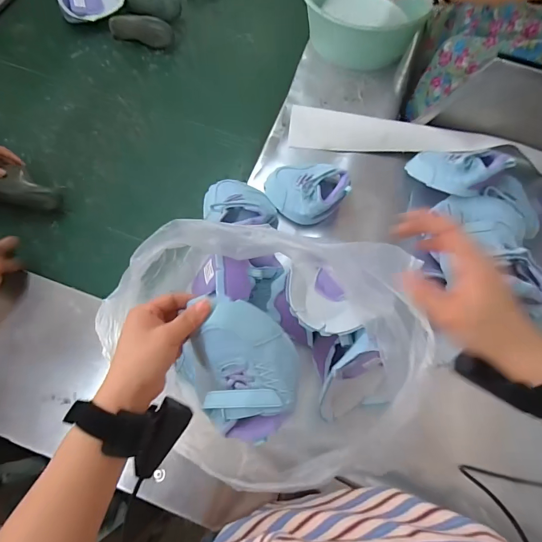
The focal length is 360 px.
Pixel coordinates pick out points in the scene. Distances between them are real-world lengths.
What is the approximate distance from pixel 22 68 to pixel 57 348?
67.8 cm

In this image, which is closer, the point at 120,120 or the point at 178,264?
the point at 178,264

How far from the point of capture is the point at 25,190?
66.2 cm

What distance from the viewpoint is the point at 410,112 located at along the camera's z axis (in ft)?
2.786

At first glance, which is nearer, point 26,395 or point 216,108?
point 26,395

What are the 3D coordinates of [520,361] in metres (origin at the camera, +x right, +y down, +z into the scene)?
(0.190, 0.069, 0.271)

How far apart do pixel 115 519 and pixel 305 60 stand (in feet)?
3.572

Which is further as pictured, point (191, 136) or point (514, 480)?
point (191, 136)

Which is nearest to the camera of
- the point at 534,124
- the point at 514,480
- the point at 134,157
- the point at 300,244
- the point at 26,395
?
the point at 300,244

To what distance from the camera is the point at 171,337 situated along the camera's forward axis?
331mm

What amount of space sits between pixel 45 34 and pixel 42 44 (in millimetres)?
32

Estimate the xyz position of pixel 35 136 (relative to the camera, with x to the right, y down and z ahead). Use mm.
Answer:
(-518, -295, 783)

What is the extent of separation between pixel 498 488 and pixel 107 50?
1165 millimetres

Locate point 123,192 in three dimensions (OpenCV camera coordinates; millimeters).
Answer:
(-310, -165, 747)

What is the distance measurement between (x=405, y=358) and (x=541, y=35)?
60.6cm

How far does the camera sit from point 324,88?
81.5cm

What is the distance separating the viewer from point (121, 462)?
1.004ft

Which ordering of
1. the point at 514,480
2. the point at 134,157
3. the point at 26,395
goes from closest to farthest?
the point at 514,480
the point at 26,395
the point at 134,157

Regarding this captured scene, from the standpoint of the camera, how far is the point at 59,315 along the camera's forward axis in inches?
23.93

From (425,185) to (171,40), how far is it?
0.685 metres

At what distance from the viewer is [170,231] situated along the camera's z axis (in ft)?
1.557

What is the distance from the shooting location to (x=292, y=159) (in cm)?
75.3

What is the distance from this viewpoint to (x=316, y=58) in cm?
85.3
